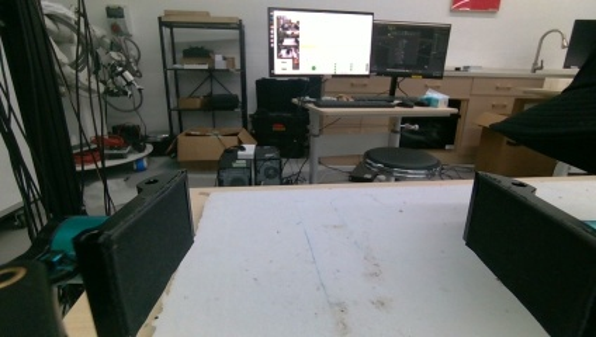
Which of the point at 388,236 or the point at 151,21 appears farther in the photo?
the point at 151,21

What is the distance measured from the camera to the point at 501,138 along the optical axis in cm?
242.6

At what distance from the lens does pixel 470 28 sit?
123.64 inches

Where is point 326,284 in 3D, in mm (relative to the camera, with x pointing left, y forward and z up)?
(-26, 280, -107)

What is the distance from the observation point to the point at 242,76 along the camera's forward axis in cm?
303.7

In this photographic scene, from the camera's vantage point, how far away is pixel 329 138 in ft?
6.583

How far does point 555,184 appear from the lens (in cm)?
54.5

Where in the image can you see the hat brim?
(555,127)

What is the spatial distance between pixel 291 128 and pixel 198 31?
1.367 m

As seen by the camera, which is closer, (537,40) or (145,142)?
(145,142)

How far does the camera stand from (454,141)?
114.02 inches

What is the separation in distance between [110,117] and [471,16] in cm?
388.5

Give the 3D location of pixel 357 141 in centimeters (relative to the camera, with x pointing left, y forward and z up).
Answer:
(-40.3, 207.6, 18.7)

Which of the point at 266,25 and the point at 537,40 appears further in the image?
the point at 537,40

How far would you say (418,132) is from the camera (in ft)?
9.453

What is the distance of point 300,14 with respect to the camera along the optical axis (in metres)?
1.690

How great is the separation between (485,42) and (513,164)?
151.3cm

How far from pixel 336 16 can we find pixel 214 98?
1727 millimetres
